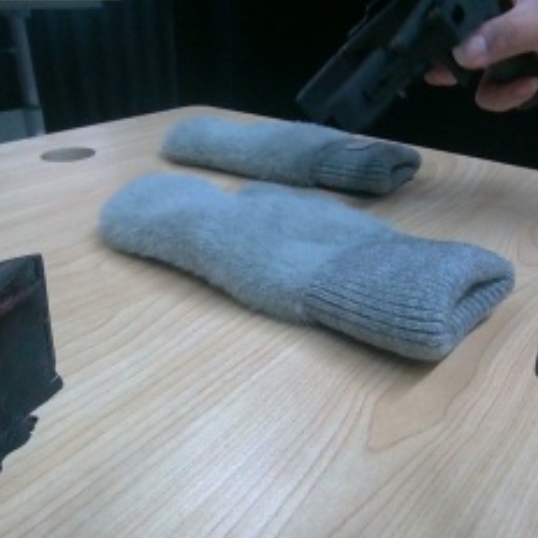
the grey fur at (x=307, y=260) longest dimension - 208 mm
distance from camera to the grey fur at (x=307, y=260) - 234 mm
